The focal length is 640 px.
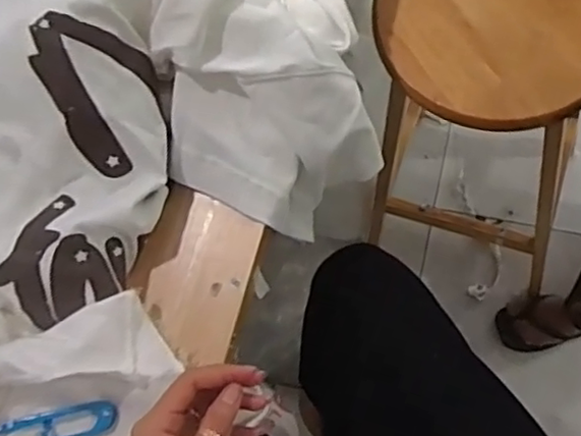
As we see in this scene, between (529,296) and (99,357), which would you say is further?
(529,296)

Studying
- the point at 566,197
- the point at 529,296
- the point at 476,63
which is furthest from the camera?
the point at 566,197

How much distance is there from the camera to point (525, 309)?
1193mm

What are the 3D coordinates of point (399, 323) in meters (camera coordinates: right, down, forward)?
(0.108, 0.100, 0.621)

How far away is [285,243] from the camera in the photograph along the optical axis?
3.873ft

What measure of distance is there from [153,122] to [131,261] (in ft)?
0.373

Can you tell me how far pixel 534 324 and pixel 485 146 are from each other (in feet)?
1.235

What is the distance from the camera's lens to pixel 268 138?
1.856ft

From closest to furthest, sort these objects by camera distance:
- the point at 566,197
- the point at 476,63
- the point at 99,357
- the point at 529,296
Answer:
the point at 99,357
the point at 476,63
the point at 529,296
the point at 566,197

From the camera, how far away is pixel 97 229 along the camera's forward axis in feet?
1.756

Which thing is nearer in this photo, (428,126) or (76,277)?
(76,277)

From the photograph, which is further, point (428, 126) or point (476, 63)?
point (428, 126)

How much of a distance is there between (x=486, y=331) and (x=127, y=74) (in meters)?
0.928

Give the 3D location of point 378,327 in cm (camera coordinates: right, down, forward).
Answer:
(8.8, 10.5, 63.2)

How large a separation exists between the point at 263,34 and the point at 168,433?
1.030ft

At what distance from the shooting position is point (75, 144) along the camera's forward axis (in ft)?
1.789

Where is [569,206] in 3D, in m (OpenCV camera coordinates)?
(0.607, -0.022, 1.315)

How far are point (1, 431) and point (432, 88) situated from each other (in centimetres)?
47.5

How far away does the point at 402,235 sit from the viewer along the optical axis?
133.2cm

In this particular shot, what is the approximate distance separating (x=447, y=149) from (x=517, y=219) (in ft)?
0.692

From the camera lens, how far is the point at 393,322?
0.625 metres

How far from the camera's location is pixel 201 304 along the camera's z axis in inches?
21.87

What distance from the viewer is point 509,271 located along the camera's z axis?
126.2cm
